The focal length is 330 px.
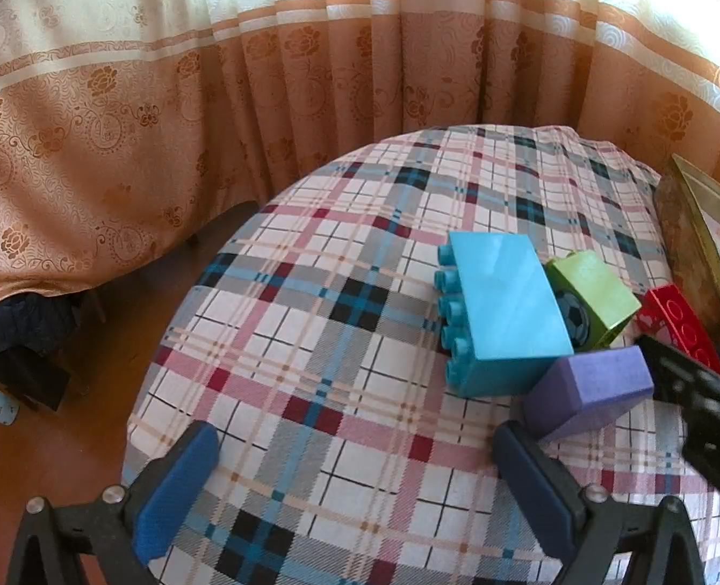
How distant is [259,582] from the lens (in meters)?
0.069

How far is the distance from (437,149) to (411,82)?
1.189ft

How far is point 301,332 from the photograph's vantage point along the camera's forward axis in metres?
0.134

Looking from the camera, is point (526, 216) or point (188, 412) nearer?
point (188, 412)

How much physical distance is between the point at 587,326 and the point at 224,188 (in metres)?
1.163

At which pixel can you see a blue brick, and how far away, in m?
[504, 307], 0.109 m

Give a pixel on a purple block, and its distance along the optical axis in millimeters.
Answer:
[590,388], 78 millimeters

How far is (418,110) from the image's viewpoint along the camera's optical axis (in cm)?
50.6

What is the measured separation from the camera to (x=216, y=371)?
121 millimetres

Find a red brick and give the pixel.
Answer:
[681, 322]

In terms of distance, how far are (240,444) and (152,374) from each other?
2.17 inches

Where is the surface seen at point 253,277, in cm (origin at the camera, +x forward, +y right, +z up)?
(15.5, -5.2, 0.8)

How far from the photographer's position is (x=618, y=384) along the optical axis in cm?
7.7

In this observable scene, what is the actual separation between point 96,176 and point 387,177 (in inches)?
31.64

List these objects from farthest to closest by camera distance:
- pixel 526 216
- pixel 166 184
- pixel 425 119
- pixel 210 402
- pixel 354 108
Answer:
pixel 166 184 → pixel 354 108 → pixel 425 119 → pixel 526 216 → pixel 210 402

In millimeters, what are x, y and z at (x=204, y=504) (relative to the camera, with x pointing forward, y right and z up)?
(86, -54, -71)

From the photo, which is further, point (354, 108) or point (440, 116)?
point (354, 108)

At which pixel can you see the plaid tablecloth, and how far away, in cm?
[342,296], 14.7 cm

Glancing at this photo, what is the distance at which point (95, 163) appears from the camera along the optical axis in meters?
0.572

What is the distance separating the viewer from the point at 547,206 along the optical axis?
0.196 m

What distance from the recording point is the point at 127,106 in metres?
0.595

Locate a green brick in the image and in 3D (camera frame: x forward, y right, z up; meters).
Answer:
(595,291), at (0.111, 0.097, 0.003)
